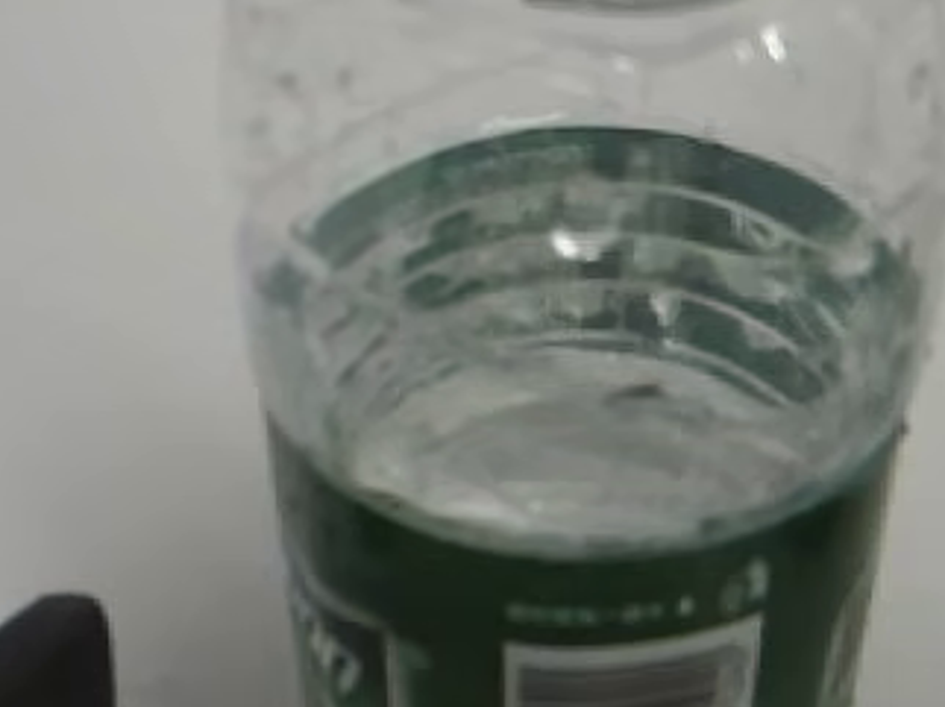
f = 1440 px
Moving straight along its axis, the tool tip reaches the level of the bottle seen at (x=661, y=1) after 26.6 cm.
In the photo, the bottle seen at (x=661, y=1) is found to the right of the gripper.
